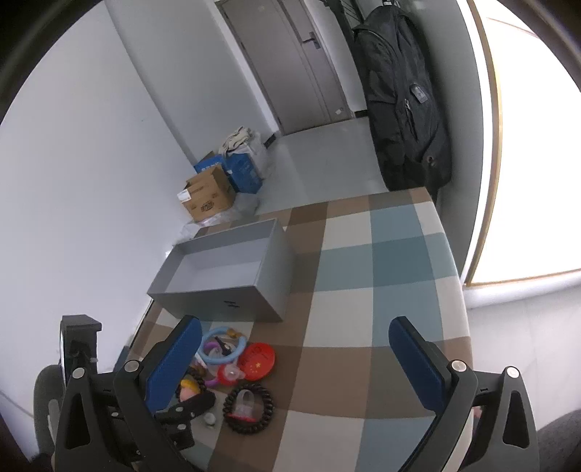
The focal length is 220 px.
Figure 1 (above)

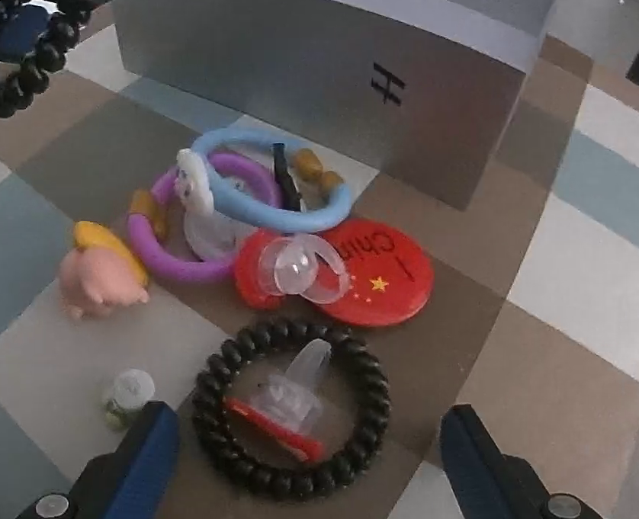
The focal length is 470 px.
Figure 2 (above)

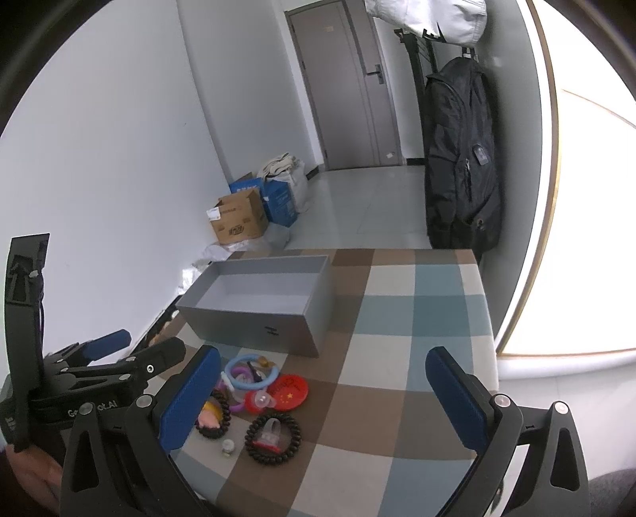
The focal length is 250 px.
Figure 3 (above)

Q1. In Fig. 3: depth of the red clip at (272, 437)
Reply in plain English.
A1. Maybe 166 millimetres.

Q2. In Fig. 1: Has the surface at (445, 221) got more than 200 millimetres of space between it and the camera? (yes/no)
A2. yes

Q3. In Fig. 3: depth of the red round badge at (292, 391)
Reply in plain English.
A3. 209 millimetres from the camera.

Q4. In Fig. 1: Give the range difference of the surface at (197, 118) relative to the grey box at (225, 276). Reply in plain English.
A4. My estimate is 988 millimetres.

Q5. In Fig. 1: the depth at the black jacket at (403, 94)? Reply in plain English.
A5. I'd estimate 285 millimetres.

